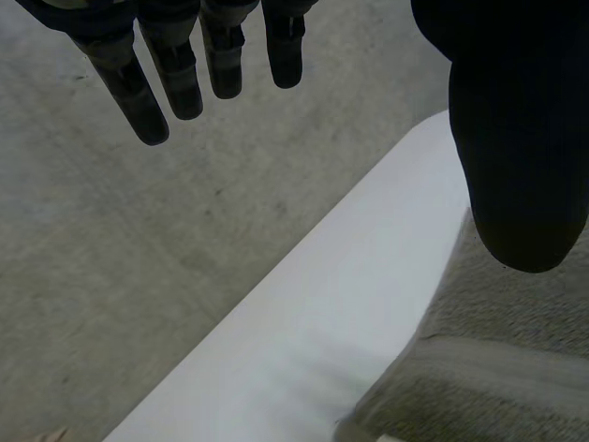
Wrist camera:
The picture puts the surface at (x=413, y=110) at a depth of 89.3 centimeters.
Going straight from the surface at (x=338, y=103) to the surface at (x=93, y=383) covers 66.6 centimeters.
The surface at (x=93, y=383) is at a depth of 51.8 centimeters.
Measured point to point, the surface at (x=36, y=92) and the surface at (x=413, y=110) are 75.8 centimeters apart.
The range from the camera to the surface at (x=12, y=167) is 49.4 centimeters.
Between the surface at (x=243, y=404) and the surface at (x=338, y=103), the more distant from the lens is the surface at (x=338, y=103).
In camera coordinates, the surface at (x=36, y=92) has a depth of 51.5 centimeters.
In this image, the depth of the surface at (x=70, y=405) is roughly 50.3 centimeters.
